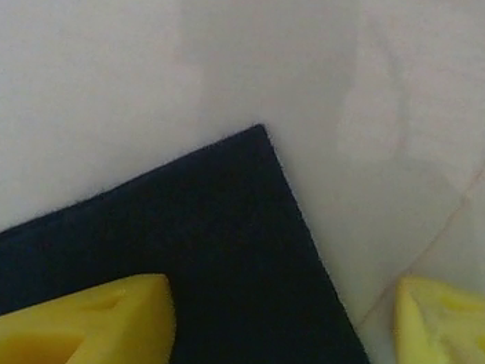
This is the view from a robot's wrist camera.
(1) Let me know the depth of the navy cloth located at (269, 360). I need it in millimeters. Just the number.
Solution: 95
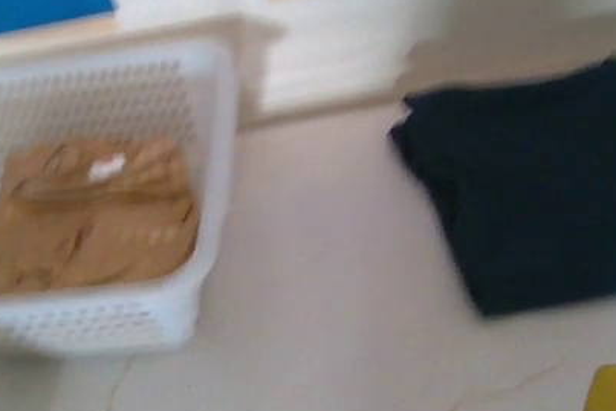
(2) Let me know the depth of the cloth located at (598, 181). I need it in millimeters. Just the number.
Solution: 424
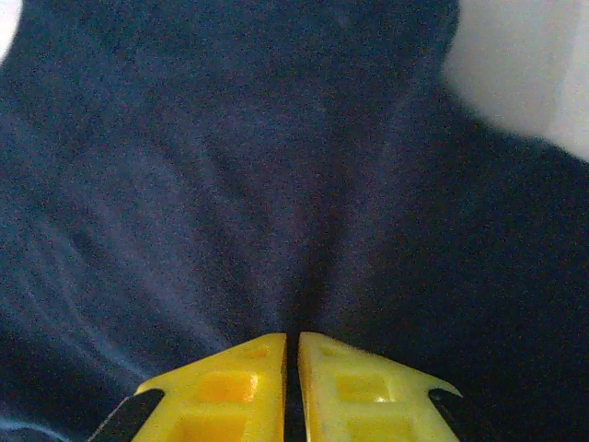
(3) Let me know the depth of the navy cloth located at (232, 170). I need it in millimeters. Just the number.
Solution: 100
